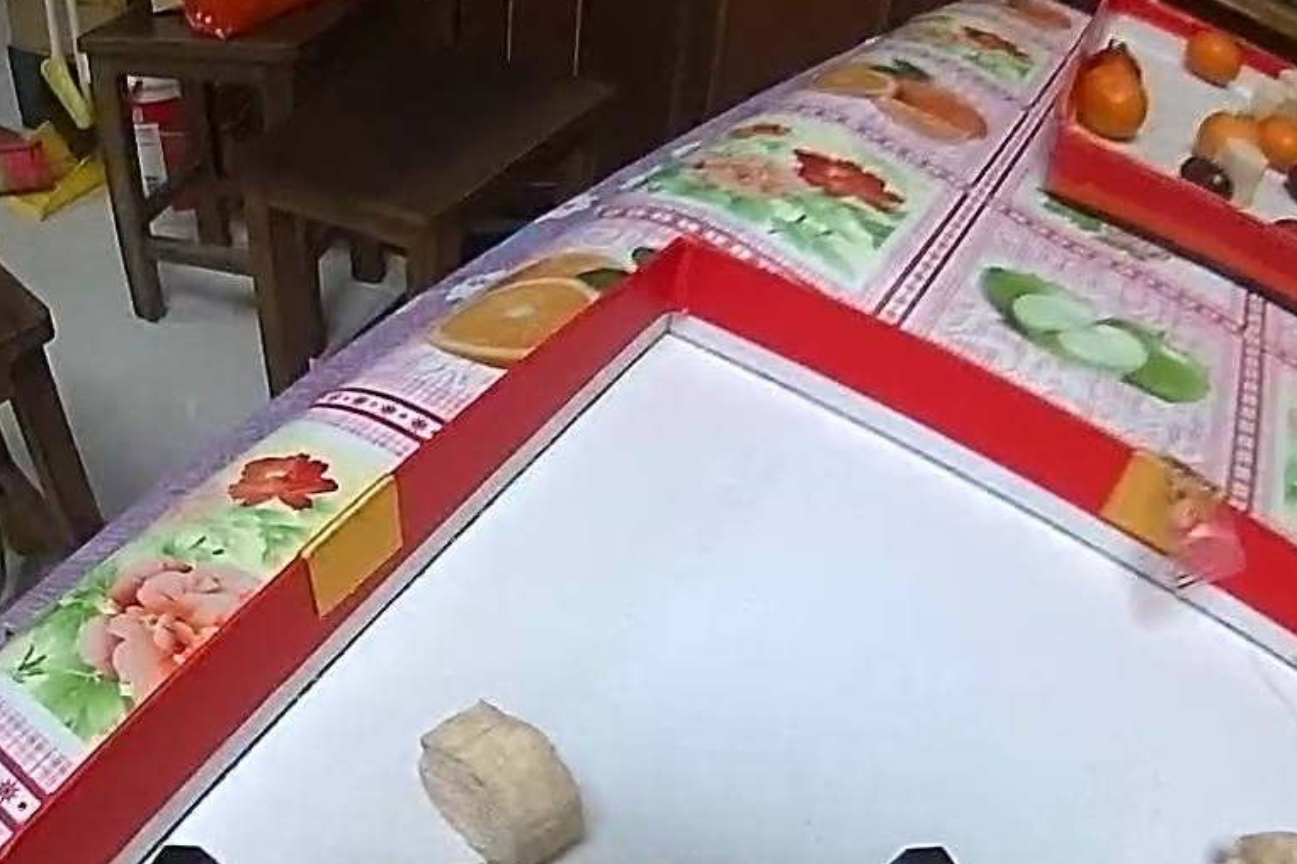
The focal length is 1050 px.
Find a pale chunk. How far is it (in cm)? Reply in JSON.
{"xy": [495, 778], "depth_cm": 13.7}
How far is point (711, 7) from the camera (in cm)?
108.7
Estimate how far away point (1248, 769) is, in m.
0.170
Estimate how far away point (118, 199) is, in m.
1.182
